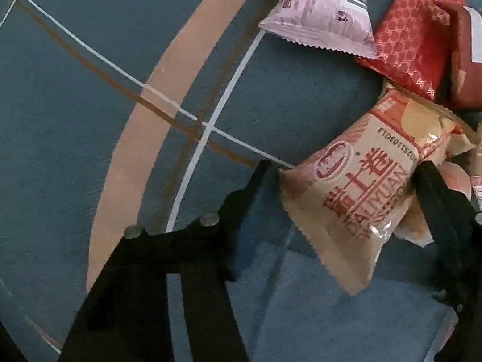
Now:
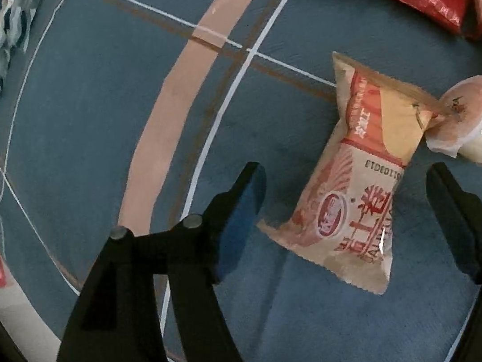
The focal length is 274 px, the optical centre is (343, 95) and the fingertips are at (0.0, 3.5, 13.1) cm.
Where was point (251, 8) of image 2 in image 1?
[207, 68]
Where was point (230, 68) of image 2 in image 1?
[185, 145]
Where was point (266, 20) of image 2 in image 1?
[223, 86]
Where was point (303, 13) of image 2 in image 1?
[264, 81]
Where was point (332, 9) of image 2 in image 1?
[296, 76]
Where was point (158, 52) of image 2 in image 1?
[102, 114]
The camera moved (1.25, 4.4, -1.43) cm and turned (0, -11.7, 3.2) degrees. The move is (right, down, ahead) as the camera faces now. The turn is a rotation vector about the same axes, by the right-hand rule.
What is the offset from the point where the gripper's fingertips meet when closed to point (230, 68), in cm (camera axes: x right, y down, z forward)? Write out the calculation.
Same point in image 1: (185, 145)
Lens distortion: too large to triangulate
Depth ≈ 14.7 cm
Right of the camera ≈ -6.5 cm
Down from the camera ≈ -1.6 cm
From the fingertips = (right, down, depth) − fingertips = (-6.5, -1.6, 14.7) − (0.0, 3.5, 13.1) = (-6.5, -5.1, 1.6) cm
Is that point where the fingertips would close? no
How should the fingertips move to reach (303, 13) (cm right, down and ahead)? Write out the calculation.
Same point in image 1: (264, 81)
Lens distortion: small
With the camera's turn undone = (264, 81) rotated by (0, 11.7, -3.2) degrees = (321, 84)
Disparity in y = 84 − 13 = 71 px
Pixels from centre = 84 − 95 = -11 px
Depth = (focal length × move down − pixels from centre × move ahead) ÷ disparity = (274 × 4.4 − (-11) × (-1.43)) ÷ 71 = (1205.6 − 15.73) ÷ 71 = 1189.87 ÷ 71 = 16.8 cm
Right of the camera ≈ -2.6 cm
Down from the camera ≈ -5.2 cm
From the fingertips = (right, down, depth) − fingertips = (-2.6, -5.2, 16.8) − (0.0, 3.5, 13.1) = (-2.6, -8.7, 3.7) cm
Is that point where the fingertips would close? no
